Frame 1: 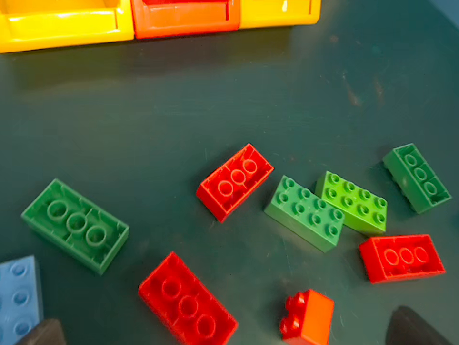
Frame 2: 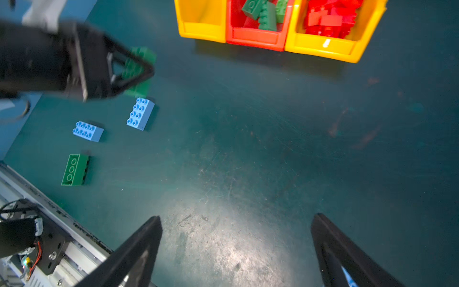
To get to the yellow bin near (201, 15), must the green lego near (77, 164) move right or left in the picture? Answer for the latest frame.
Right.
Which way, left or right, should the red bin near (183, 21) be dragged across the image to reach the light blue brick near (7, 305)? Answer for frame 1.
Left.
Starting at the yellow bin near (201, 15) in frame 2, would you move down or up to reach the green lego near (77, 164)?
Down.
